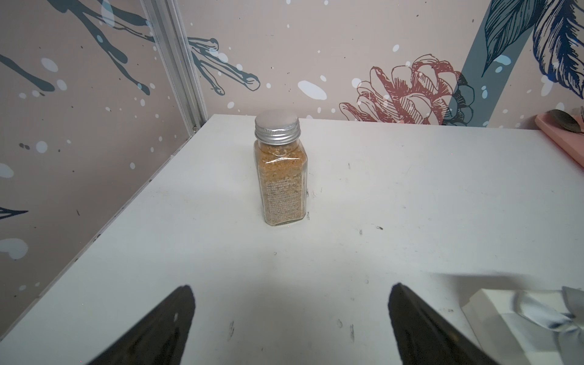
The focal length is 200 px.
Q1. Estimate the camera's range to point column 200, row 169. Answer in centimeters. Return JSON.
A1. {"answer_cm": 32.4}

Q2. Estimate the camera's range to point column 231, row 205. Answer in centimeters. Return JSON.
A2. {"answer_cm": 26.6}

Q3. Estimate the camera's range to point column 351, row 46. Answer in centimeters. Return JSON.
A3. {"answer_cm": 38.5}

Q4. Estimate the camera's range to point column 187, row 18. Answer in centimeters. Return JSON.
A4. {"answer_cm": 38.6}

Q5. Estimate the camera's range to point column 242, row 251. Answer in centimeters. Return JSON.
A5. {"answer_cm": 22.0}

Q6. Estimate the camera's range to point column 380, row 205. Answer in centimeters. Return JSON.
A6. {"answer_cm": 26.3}

